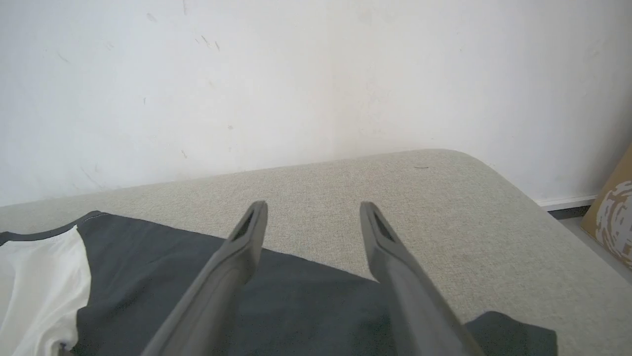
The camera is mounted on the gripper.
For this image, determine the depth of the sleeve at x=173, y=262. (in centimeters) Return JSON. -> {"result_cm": 24.5}
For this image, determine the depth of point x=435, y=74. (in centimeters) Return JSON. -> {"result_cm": 47.1}
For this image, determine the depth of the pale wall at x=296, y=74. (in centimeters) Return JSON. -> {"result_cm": 46.3}
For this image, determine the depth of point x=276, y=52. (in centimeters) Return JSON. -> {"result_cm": 44.0}
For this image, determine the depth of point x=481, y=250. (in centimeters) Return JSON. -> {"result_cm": 23.6}
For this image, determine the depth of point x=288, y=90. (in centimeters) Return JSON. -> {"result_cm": 47.9}
